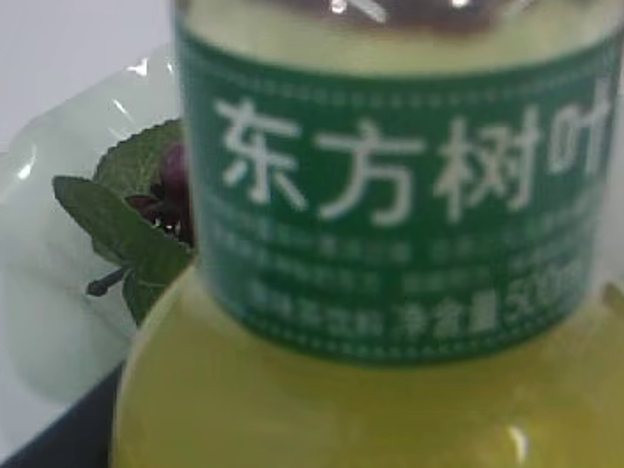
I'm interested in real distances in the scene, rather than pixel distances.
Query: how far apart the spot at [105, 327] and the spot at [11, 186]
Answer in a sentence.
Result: The distance separating the spot at [105, 327] and the spot at [11, 186] is roughly 6.5 cm.
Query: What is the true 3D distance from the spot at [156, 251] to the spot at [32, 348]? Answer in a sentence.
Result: The real-world distance between the spot at [156, 251] and the spot at [32, 348] is approximately 3.7 cm.
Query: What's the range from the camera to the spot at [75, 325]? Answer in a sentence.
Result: The photo places the spot at [75, 325] at a depth of 23.7 cm.
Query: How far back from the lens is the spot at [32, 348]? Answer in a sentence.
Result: The z-distance from the camera to the spot at [32, 348] is 21.5 cm.
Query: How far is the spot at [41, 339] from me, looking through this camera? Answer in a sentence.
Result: In this image, the depth of the spot at [41, 339] is roughly 22.0 cm.
